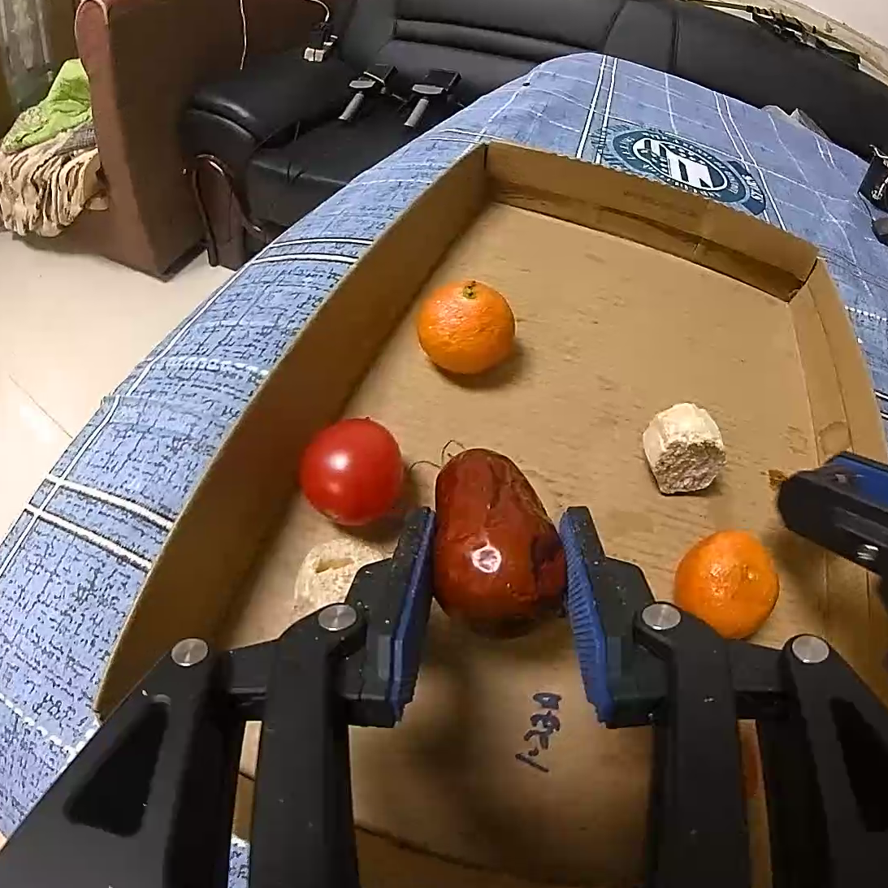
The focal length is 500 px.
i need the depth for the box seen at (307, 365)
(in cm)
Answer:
~15.0 cm.
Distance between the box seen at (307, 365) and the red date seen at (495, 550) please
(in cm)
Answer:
~8.8 cm.
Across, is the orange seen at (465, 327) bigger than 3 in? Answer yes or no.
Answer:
No.
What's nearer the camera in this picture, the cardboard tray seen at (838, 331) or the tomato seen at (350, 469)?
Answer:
The tomato.
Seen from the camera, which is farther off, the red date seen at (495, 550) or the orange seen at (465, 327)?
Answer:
The orange.
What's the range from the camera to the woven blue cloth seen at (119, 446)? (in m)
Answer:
~0.141 m.
